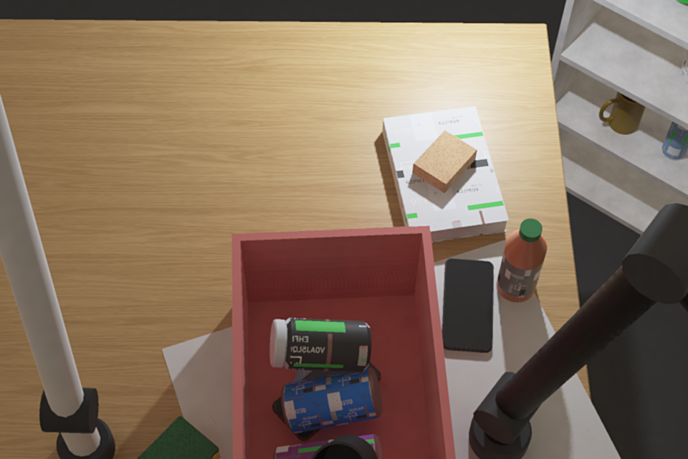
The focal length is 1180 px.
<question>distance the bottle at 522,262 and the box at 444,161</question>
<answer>0.23 metres</answer>
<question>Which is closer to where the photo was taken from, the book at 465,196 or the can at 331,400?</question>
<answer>the can</answer>
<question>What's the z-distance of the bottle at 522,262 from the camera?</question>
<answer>1.59 metres</answer>
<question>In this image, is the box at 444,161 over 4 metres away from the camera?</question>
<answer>nope</answer>
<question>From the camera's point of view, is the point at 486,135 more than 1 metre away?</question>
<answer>yep</answer>
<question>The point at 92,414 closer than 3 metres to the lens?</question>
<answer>yep</answer>
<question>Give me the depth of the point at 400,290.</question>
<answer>1.67 metres</answer>
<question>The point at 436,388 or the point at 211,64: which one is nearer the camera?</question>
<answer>the point at 436,388</answer>
